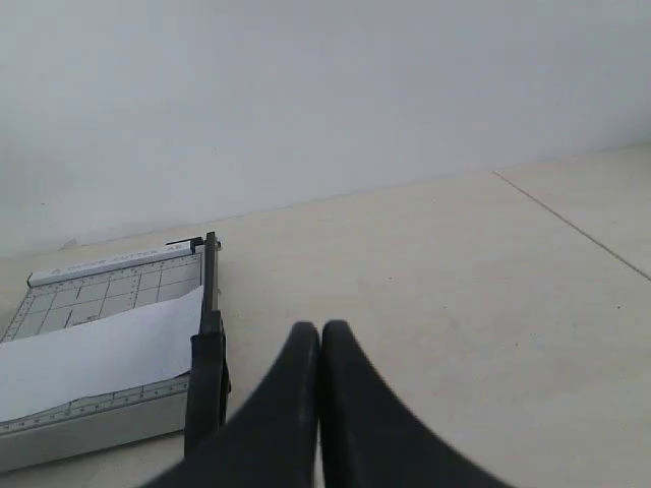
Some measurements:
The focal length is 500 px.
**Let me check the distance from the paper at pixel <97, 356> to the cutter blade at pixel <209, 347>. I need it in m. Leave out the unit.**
0.128

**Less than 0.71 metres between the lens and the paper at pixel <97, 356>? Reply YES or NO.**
YES

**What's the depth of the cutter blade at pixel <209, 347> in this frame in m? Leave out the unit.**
0.331

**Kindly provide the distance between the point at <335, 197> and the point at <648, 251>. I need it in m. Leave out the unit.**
0.369

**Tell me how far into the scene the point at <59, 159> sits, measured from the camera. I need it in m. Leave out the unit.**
0.618

